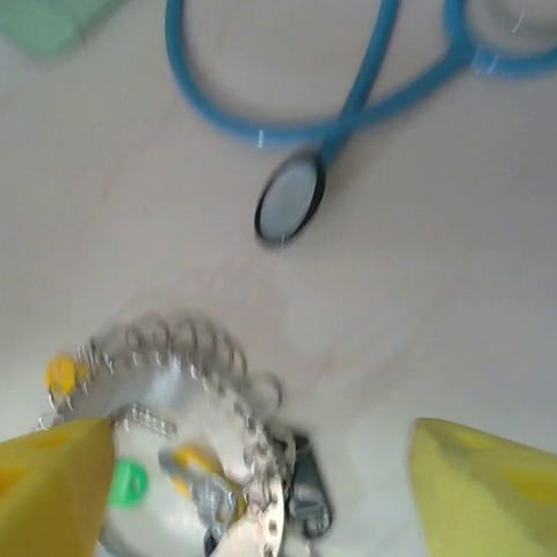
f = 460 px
If the next step is backing off from the blue tube, which way, left or right in the camera image, should the gripper head?
(A) right
(B) left
(B) left
Would a line sliding down from the top of the photo reach the round dark-rimmed disc before the blue tube?
(A) no
(B) yes
(A) no
Reading the image from its top edge downward, does the round dark-rimmed disc come before the blue tube?
(A) no
(B) yes
(A) no
